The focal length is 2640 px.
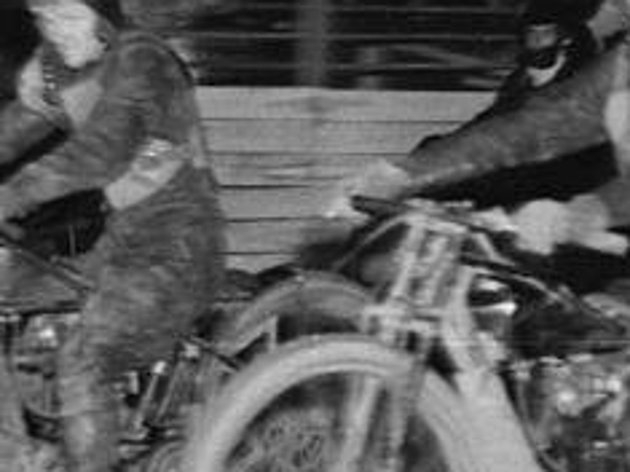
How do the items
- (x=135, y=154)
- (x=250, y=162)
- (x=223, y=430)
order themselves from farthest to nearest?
(x=250, y=162) > (x=135, y=154) > (x=223, y=430)

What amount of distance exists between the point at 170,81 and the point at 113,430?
2.84 feet

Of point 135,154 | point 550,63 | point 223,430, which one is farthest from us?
point 550,63

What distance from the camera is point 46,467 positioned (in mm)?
6576

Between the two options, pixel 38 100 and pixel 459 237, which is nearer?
pixel 459 237

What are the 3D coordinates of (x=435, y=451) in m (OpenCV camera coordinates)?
(0.24, 0.44, 5.35)

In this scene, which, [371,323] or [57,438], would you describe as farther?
[57,438]

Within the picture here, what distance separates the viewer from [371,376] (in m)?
5.15

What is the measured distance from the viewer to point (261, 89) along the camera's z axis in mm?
12022

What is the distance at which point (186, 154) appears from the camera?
6.55m

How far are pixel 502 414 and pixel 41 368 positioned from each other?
1.83 metres

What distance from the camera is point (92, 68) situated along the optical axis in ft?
21.6

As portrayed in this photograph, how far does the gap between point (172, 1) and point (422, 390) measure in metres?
6.81

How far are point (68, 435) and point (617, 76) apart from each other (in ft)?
5.52

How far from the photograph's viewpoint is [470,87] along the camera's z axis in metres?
12.8

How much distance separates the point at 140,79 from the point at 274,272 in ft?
3.19

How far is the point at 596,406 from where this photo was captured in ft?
18.2

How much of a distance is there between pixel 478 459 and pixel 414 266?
42cm

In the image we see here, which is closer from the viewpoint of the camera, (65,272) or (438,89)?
(65,272)

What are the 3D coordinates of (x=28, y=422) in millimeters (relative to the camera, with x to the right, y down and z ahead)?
(-741, 482, 6784)

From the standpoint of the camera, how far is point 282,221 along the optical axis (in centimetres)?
1212

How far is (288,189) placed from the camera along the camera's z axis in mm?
12155

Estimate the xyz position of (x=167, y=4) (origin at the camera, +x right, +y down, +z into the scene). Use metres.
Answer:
(-0.66, -1.04, 11.83)
